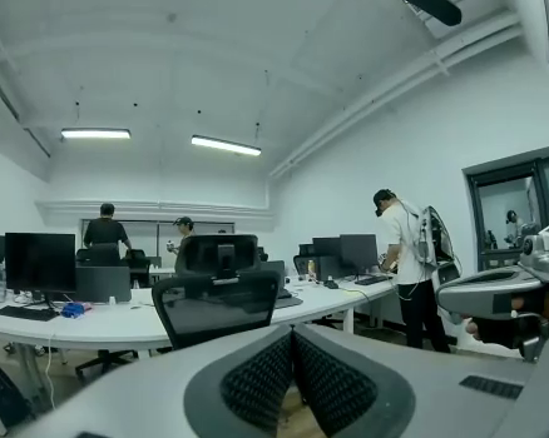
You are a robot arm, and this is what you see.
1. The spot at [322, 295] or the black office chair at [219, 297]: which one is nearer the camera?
the black office chair at [219, 297]
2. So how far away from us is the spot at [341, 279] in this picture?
176.5 centimeters
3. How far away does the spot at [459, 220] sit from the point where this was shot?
139.7 centimeters
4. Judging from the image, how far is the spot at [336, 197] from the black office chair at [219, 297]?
272.8 centimeters
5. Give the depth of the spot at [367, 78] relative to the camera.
221.2 centimeters
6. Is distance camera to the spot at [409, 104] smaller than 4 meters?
yes
